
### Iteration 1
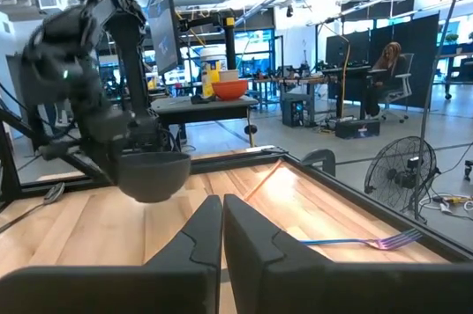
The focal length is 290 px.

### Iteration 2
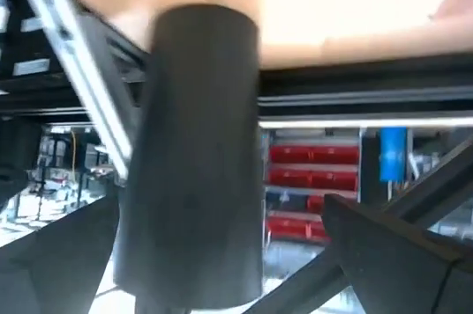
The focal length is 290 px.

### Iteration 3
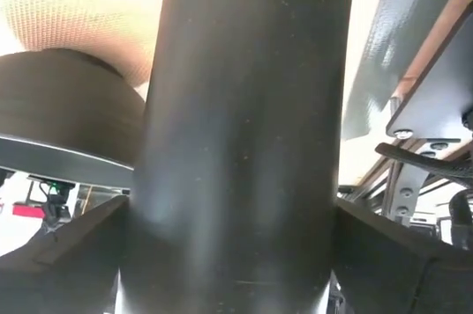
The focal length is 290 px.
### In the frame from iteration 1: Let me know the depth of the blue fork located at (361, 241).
41.5 cm

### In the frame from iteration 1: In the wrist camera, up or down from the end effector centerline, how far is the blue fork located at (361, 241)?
20.5 cm down

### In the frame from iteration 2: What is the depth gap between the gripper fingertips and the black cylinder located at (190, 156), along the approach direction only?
2.0 cm

